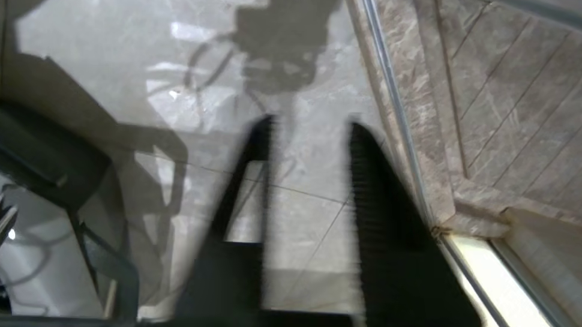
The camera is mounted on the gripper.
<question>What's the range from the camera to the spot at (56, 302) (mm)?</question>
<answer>Looking through the camera, the spot at (56, 302) is about 435 millimeters away.</answer>
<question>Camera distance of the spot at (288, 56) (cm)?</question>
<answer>The depth of the spot at (288, 56) is 57.7 centimeters.</answer>
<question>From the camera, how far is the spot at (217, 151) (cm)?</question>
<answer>The spot at (217, 151) has a depth from the camera of 64.5 centimeters.</answer>
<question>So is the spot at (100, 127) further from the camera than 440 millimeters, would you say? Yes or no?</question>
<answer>yes</answer>
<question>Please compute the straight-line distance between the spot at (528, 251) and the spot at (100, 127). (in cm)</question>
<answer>The estimated distance from the spot at (100, 127) to the spot at (528, 251) is 83.4 centimeters.</answer>
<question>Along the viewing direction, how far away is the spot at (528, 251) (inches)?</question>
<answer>The z-distance from the camera to the spot at (528, 251) is 31.3 inches.</answer>
